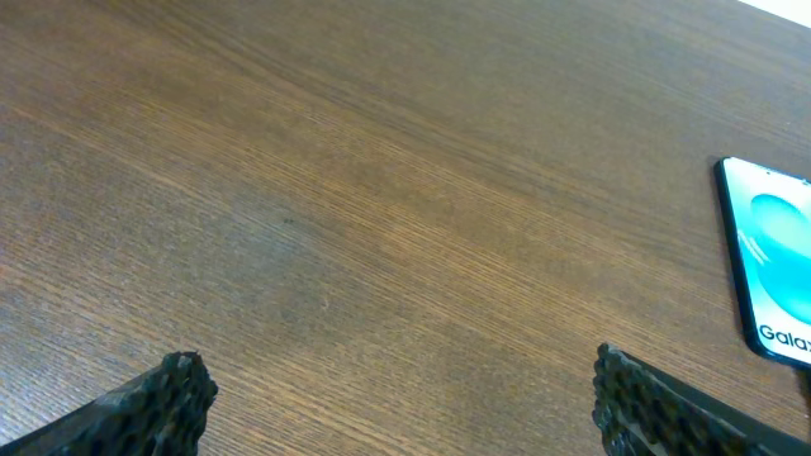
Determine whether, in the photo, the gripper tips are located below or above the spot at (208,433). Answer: The gripper tips appear above the spot at (208,433) in the photo.
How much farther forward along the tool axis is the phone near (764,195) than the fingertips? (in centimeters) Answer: Approx. 20.4 cm.
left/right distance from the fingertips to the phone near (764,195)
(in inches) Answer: Around 10.2 in to the right.
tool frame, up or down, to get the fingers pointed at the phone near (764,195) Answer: The gripper should go down.
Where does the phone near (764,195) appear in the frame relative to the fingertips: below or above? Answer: In the frame, the phone near (764,195) is above the fingertips.
